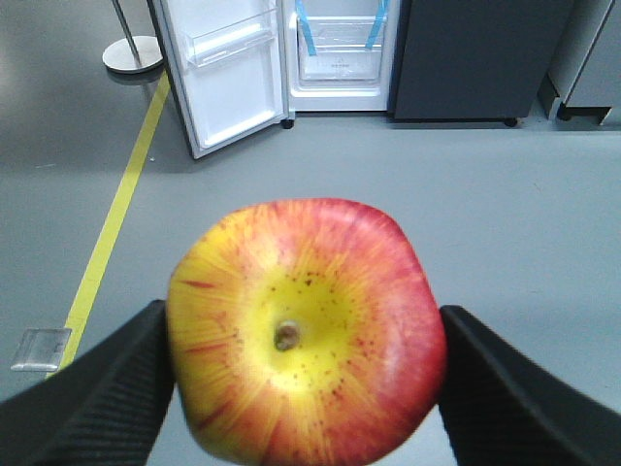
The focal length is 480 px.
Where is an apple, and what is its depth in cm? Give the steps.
Position in the image: (307, 330)
Endpoints: (169, 332), (443, 332)
Size in pixels = 443 − 169 = 274 px
Real size ≈ 6.1 cm
Distance from the camera = focal length × real size ÷ size in pixels = 480 × 6.1 ÷ 274 = 10.7 cm
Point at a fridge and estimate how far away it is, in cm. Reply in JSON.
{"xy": [250, 63], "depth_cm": 149.0}
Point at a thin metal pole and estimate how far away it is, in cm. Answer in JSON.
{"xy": [123, 23], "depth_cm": 198.0}
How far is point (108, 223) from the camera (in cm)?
148.9
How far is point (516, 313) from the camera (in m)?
1.250
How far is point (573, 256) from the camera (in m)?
1.362
